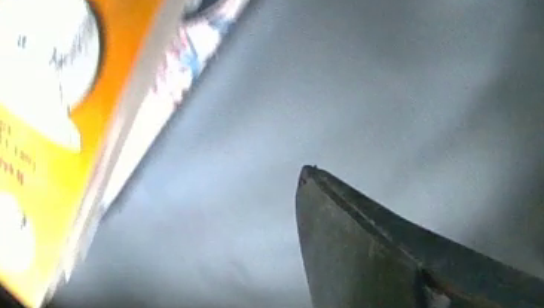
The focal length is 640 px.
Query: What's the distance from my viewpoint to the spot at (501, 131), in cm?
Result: 21 centimetres
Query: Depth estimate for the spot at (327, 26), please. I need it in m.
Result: 0.20 metres
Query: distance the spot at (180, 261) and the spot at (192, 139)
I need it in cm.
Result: 6 centimetres
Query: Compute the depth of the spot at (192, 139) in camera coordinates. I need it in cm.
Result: 22 centimetres
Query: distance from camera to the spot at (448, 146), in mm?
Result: 211 millimetres
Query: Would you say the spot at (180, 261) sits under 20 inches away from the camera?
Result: yes
